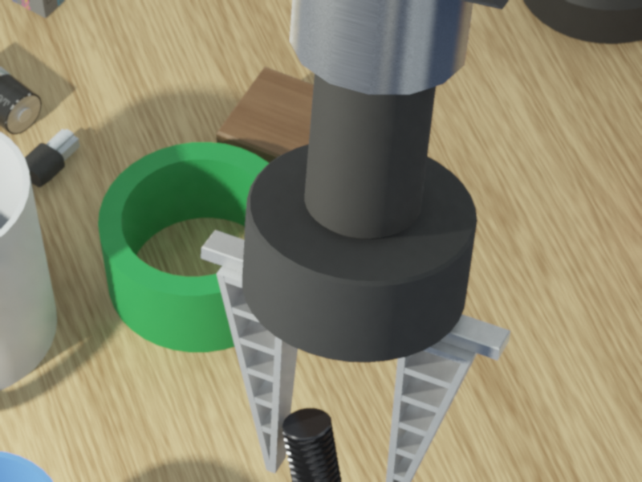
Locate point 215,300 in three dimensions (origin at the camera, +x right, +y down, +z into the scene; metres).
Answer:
(-0.052, 0.029, 1.151)

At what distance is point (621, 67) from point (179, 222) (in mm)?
263

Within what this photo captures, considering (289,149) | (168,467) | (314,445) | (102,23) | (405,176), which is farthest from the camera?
(102,23)

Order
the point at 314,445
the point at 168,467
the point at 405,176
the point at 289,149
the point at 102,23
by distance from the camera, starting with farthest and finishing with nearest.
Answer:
the point at 102,23
the point at 289,149
the point at 168,467
the point at 314,445
the point at 405,176

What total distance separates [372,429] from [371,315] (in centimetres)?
35.3

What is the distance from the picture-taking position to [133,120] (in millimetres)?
1282

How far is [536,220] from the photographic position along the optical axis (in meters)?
1.231

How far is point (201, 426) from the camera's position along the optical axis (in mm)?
1157

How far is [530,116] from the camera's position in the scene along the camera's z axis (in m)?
1.275

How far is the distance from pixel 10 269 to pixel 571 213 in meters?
0.305

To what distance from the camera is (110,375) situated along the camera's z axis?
3.862 ft

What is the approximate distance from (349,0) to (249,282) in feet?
0.438

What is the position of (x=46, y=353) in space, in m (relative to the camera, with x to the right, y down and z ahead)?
(-0.139, 0.057, 1.186)

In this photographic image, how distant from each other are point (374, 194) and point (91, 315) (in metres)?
0.429

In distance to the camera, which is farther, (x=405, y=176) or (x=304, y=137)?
(x=304, y=137)

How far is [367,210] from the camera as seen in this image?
0.802 m

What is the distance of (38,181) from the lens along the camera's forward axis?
124.9cm

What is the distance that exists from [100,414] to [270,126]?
18.3 cm

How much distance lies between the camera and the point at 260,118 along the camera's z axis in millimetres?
1238

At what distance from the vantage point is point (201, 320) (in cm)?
116.2

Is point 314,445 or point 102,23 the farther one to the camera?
point 102,23

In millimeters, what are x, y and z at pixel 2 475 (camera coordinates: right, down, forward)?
(-144, 106, 1057)

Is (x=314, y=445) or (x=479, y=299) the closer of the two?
(x=314, y=445)
